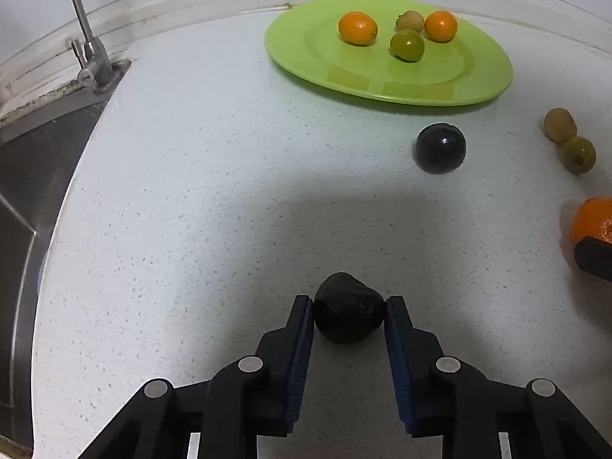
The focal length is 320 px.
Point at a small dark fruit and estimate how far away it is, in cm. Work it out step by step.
Location: (348, 306)
Edge pixels: (315, 292), (375, 330)
Size in pixels = √((375 − 315)² + (330 − 292)²) = 71 px
True size ≈ 2.6 cm
Depth = focal length × true size ÷ size in pixels = 320 × 2.6 ÷ 71 = 11.7 cm
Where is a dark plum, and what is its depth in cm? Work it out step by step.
Location: (439, 148)
Edge pixels: (439, 122), (439, 174)
Size in pixels = 174 − 122 = 52 px
True size ≈ 2.9 cm
Depth = focal length × true size ÷ size in pixels = 320 × 2.9 ÷ 52 = 17.8 cm
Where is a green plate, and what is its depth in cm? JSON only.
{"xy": [477, 71], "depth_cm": 23.3}
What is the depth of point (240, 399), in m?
0.06
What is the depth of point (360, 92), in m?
0.19
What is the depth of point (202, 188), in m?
0.17
